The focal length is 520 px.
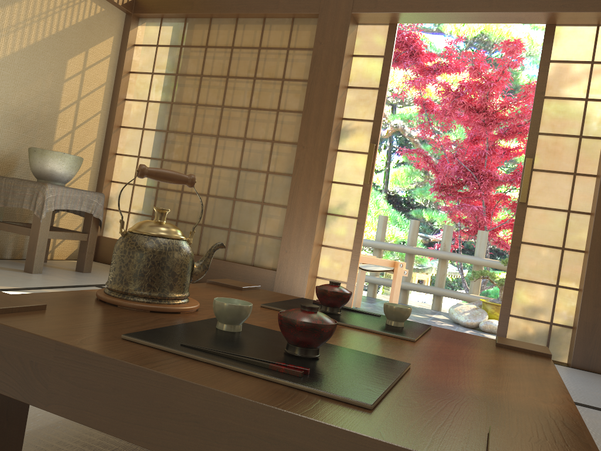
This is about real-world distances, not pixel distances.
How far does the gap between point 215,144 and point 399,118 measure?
6.29 m

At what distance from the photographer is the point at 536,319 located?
136 inches

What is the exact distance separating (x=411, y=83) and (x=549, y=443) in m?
5.86

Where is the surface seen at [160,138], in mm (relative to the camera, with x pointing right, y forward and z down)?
(-1220, 4536, -760)

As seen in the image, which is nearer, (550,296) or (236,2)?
(550,296)

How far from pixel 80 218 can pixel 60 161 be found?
1.07 m

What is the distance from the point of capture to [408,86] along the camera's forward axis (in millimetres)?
7160

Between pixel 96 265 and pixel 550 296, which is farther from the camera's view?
pixel 96 265

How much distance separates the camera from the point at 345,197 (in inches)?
158

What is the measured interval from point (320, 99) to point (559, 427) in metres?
3.44

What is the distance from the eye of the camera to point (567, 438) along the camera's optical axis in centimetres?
67

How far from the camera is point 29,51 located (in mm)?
3823

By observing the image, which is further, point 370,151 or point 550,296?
point 370,151

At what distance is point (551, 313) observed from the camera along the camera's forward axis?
3434mm

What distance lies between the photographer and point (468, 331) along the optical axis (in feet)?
15.8

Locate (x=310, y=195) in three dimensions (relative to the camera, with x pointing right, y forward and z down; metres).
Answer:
(0.07, 3.89, -0.23)

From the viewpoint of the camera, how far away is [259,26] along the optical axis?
4.26 m

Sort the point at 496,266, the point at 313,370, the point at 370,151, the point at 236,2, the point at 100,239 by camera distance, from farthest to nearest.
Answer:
the point at 496,266 > the point at 100,239 > the point at 236,2 > the point at 370,151 > the point at 313,370

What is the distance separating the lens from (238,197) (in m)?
4.22

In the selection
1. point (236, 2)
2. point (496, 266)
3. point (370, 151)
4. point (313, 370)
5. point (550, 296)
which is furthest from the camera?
point (496, 266)

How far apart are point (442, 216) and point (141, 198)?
652 centimetres

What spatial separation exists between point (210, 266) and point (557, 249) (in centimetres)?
255

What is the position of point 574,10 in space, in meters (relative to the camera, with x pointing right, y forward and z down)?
(1.76, 3.33, -1.37)
